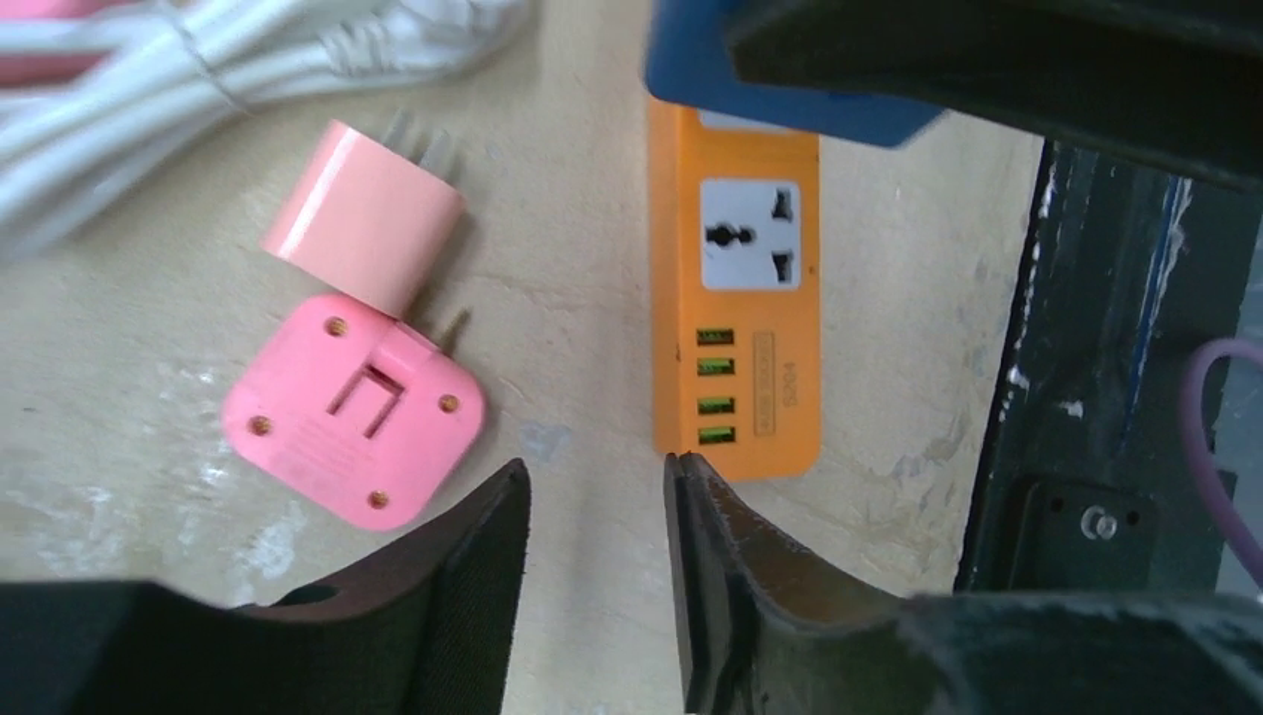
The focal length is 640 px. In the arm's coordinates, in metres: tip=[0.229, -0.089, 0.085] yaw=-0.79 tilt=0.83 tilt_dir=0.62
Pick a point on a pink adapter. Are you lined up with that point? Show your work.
Pink adapter: at (353, 408)
Spot straight below the gripper: (576, 427)
Offset right in the image: about -0.069 m
Offset up in the image: about 0.009 m
Image right, in the arm's axes = (cos(yaw), sin(yaw)) = (cos(-0.79), sin(-0.79)) = (0.704, -0.710)
Image up, in the arm's axes = (-sin(yaw), cos(yaw)) = (0.710, 0.704)
Move = offset right * image right + offset up * image up = -0.069 * (0.704, -0.710) + 0.009 * (0.710, 0.704) = (-0.042, 0.055) m
Target = tip + move = (0.229, -0.089) + (-0.042, 0.055) = (0.187, -0.034) m
Length of the move = sqrt((-0.042)^2 + 0.055^2) = 0.069 m
Lined up (within 0.02 m)? 0.069 >= 0.02, so no
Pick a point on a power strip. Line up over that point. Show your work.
Power strip: at (735, 167)
Spot straight below the gripper: (576, 427)
Offset right in the image: about 0.046 m
Offset up in the image: about 0.084 m
Image right, in the arm's axes = (cos(yaw), sin(yaw)) = (cos(-0.79), sin(-0.79)) = (0.704, -0.710)
Image up, in the arm's axes = (-sin(yaw), cos(yaw)) = (0.710, 0.704)
Move = offset right * image right + offset up * image up = 0.046 * (0.704, -0.710) + 0.084 * (0.710, 0.704) = (0.092, 0.026) m
Target = tip + move = (0.229, -0.089) + (0.092, 0.026) = (0.321, -0.063) m
Length of the move = sqrt(0.092^2 + 0.026^2) = 0.096 m
Lined up before the move (within 0.02 m)? 0.096 >= 0.02, so no
